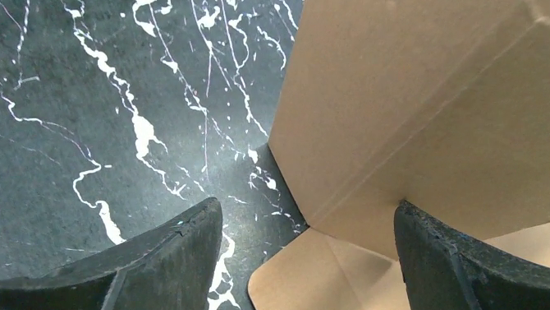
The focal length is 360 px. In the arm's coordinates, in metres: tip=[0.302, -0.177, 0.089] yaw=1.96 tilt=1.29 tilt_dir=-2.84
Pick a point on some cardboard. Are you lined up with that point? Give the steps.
Cardboard: at (460, 108)
Spot straight below the gripper: (276, 241)
Gap right in the picture ≈ 0.023 m
Gap up in the picture ≈ 0.009 m
Picture right, in the arm's axes = (cos(yaw), sin(yaw)) = (cos(1.96), sin(1.96)) = (-0.379, 0.925)
Picture up, in the arm's axes = (-sin(yaw), cos(yaw)) = (-0.925, -0.379)
Move = gap right · picture right + gap up · picture up = 0.023 · (-0.379, 0.925) + 0.009 · (-0.925, -0.379) = (-0.017, 0.018) m
New position = tip + move = (0.302, -0.177) + (-0.017, 0.018) = (0.285, -0.159) m
Length of the move = √((-0.017)² + 0.018²) = 0.025 m
Lined up (within 0.02 m)? 0.025 ≥ 0.02, so no
